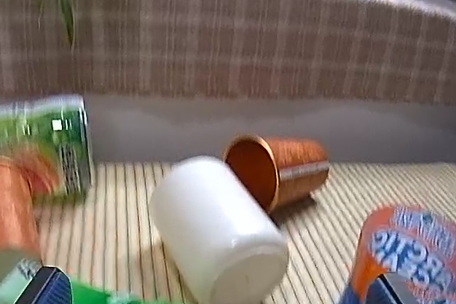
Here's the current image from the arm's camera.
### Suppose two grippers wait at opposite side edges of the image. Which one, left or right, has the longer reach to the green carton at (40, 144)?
right

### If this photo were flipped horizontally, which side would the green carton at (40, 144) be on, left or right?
right

